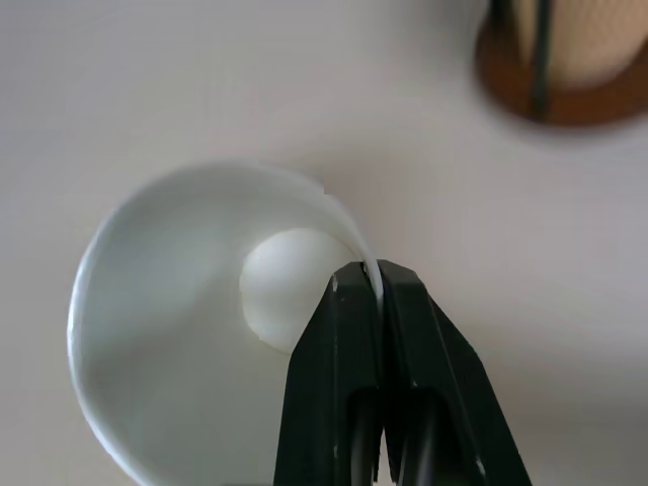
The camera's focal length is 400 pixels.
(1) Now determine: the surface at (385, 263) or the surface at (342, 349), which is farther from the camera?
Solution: the surface at (385, 263)
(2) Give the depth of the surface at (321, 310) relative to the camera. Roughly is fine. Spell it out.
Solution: seven centimetres
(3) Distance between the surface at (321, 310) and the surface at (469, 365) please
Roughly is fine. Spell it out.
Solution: three centimetres
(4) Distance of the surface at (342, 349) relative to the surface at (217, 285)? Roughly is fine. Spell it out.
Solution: eight centimetres
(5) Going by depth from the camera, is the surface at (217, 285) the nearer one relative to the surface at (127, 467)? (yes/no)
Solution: no
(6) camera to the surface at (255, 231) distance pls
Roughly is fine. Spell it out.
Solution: thirteen centimetres
